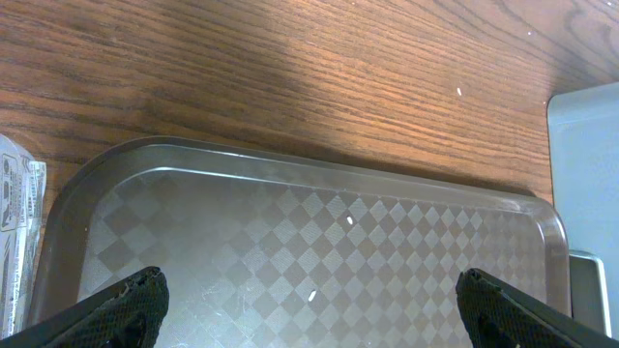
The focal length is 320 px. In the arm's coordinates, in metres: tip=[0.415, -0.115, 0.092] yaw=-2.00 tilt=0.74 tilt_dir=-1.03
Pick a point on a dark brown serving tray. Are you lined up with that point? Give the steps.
Dark brown serving tray: at (289, 261)
Where the gripper would land if lowered vertically: (232, 251)
Gap right in the picture ~ 0.035 m
Gap up in the picture ~ -0.007 m
Picture right, in the arm's axes = (cos(yaw), sin(yaw)) = (cos(-2.00), sin(-2.00)) = (-0.416, -0.909)
Picture up, in the arm's axes = (-sin(yaw), cos(yaw)) = (0.909, -0.416)
Move = gap right * picture right + gap up * picture up = 0.035 * (-0.416, -0.909) + (-0.007) * (0.909, -0.416) = (-0.021, -0.029) m
Goal = tip + move = (0.415, -0.115) + (-0.021, -0.029) = (0.394, -0.144) m
Distance to move = sqrt((-0.021)**2 + (-0.029)**2) = 0.036 m
Lined up (within 0.02 m)? 0.036 >= 0.02, so no
